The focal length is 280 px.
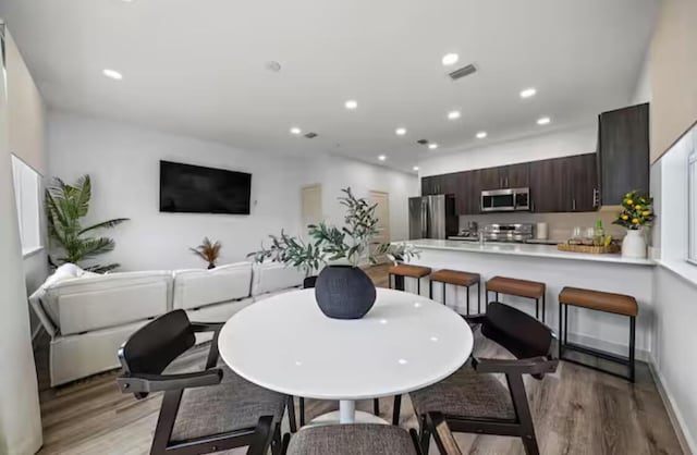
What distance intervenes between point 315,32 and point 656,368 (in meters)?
3.79

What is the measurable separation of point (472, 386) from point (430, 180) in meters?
5.31

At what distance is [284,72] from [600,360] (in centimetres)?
397

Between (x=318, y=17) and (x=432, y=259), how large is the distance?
3.04m

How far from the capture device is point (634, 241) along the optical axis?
2412 millimetres

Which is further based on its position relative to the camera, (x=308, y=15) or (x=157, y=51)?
(x=157, y=51)

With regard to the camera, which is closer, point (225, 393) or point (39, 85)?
point (225, 393)

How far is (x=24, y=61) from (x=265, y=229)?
13.6 feet

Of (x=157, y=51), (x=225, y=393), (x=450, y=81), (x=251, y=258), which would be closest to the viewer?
(x=225, y=393)

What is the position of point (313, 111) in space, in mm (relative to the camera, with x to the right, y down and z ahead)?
(-478, -1566, 3775)

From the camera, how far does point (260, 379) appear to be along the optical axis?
893 millimetres

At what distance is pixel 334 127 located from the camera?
444 cm

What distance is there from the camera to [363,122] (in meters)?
4.18

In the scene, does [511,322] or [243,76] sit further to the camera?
[243,76]

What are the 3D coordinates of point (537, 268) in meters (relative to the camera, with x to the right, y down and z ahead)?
(2.02, 0.44, 2.99)

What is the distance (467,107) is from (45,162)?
5.47 meters

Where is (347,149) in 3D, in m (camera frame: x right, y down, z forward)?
(-0.01, -1.62, 5.80)

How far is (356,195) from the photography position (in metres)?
6.80

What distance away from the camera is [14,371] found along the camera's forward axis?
1.43 metres

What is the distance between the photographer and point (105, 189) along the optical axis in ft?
13.8

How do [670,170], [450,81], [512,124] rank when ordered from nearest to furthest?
[670,170]
[450,81]
[512,124]

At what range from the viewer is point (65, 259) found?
3.77 m

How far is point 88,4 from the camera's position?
1.93m
